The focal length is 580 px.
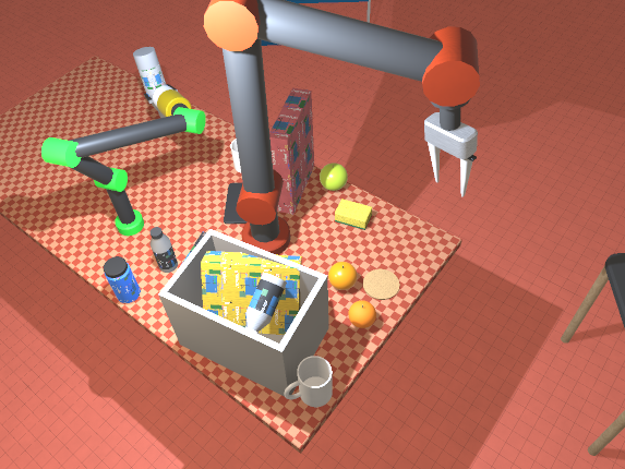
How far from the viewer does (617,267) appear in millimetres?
1675

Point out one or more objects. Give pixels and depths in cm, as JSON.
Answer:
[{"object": "coaster", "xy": [381, 284], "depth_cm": 146.2}, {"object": "jar", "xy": [121, 279], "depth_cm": 137.0}, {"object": "box", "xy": [293, 147], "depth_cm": 147.9}, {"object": "sponge", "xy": [353, 214], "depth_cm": 156.7}]

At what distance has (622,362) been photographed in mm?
1990

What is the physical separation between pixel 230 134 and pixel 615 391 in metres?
1.493

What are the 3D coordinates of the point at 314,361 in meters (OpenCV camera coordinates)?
(0.004, 0.275, 1.251)

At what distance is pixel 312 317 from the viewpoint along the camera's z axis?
1.225m

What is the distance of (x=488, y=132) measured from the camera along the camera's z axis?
2.729m

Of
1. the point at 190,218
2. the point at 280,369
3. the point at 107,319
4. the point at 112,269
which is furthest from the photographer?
the point at 107,319

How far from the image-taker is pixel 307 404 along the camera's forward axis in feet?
4.163

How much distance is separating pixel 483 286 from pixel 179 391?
1.171 meters

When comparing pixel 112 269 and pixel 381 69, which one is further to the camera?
pixel 112 269

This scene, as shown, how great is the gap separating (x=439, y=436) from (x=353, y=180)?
3.783ft

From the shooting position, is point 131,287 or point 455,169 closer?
point 131,287

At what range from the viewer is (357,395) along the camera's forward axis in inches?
76.25

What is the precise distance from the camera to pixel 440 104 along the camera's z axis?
109.1 cm

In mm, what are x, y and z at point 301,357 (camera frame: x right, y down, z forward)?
(-25, 266, 1253)

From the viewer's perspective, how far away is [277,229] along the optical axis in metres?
1.514

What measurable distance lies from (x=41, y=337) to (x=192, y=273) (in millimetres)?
1153
